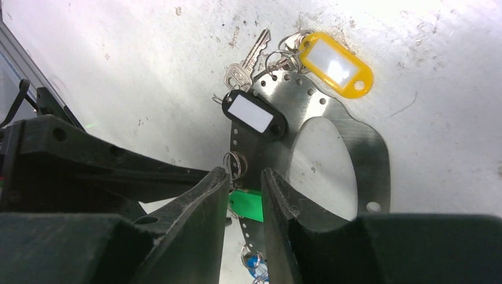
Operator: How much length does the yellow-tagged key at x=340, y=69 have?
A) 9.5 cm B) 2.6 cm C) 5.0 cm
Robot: C) 5.0 cm
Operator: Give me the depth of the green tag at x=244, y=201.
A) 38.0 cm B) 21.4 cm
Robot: B) 21.4 cm
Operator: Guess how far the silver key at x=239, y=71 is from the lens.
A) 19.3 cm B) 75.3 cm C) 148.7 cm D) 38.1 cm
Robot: A) 19.3 cm
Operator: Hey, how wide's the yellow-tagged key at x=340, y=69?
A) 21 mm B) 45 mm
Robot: A) 21 mm
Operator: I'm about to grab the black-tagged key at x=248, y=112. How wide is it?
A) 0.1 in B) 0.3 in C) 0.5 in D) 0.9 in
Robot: D) 0.9 in
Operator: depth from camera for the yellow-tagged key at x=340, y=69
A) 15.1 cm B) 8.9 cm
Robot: A) 15.1 cm
